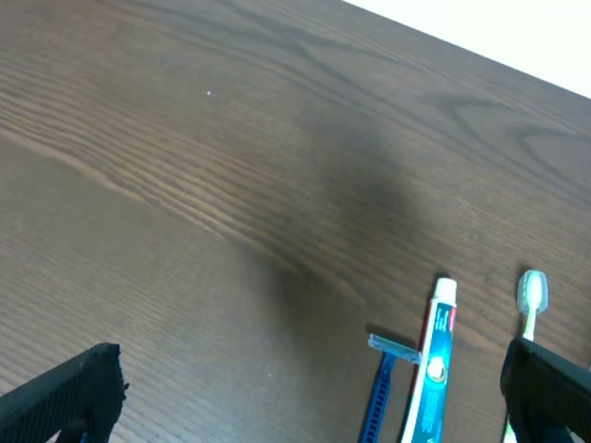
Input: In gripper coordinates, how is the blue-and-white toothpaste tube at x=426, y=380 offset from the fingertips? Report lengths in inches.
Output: Right by 4 inches, down by 7 inches and forward by 6 inches.
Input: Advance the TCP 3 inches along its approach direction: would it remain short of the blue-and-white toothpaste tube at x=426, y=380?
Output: Yes.
